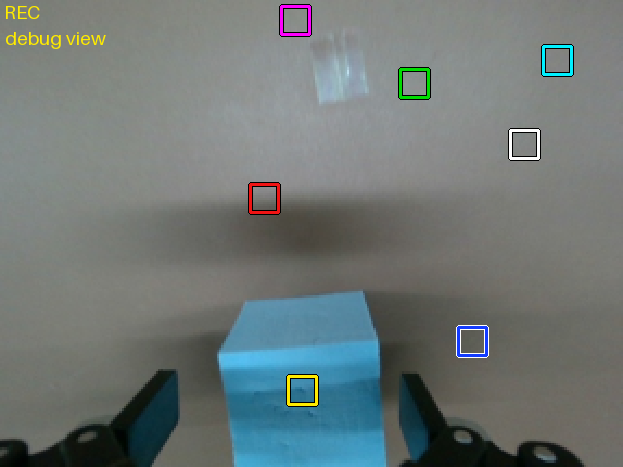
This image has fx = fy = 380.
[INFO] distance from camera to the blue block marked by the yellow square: 139 millimetres
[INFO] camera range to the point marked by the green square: 169 millimetres
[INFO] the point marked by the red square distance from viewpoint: 182 millimetres
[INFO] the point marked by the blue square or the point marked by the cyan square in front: the point marked by the cyan square
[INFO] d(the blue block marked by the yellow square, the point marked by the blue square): 104 millimetres
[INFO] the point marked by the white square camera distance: 175 millimetres
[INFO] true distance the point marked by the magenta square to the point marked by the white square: 118 millimetres
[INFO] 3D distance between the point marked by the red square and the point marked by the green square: 87 millimetres
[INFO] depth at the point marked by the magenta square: 164 millimetres
